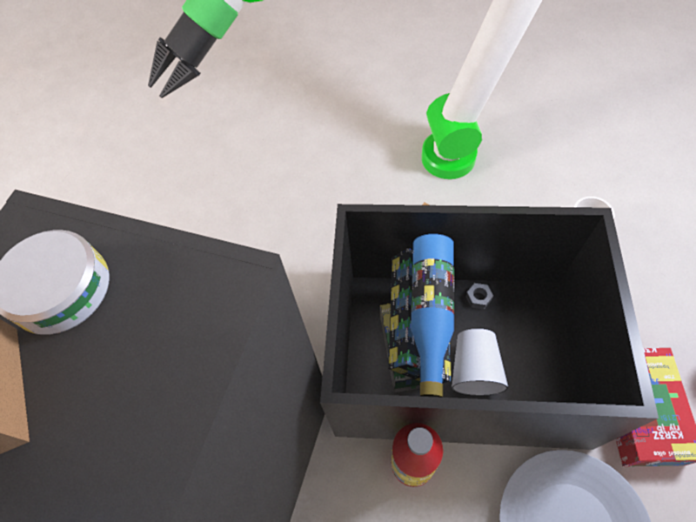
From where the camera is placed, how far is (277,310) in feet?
1.569

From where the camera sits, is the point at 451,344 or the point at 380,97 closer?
the point at 451,344

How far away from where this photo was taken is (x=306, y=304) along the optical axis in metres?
0.951

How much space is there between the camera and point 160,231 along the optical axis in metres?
0.476

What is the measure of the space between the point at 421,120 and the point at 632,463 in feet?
2.514

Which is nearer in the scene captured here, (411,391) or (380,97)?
(411,391)

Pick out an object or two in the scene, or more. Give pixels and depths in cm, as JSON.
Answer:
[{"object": "cup", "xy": [478, 364], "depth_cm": 79.2}, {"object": "bottle", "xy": [416, 454], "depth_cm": 65.0}, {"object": "nut", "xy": [480, 290], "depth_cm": 92.8}]

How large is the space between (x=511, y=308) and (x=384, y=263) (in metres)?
0.241

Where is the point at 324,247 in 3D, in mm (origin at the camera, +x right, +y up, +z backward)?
(-46, 26, -1007)

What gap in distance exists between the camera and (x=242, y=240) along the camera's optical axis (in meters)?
1.026

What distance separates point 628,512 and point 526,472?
0.146 metres

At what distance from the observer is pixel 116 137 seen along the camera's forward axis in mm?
1184

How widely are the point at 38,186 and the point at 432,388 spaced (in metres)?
0.956

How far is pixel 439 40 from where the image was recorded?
1276 millimetres

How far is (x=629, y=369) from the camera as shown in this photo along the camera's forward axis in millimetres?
657

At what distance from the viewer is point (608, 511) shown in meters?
0.755

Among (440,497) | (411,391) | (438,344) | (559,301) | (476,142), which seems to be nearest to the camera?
(438,344)

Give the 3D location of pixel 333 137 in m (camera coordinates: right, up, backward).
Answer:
(-0.032, 0.273, -1.144)
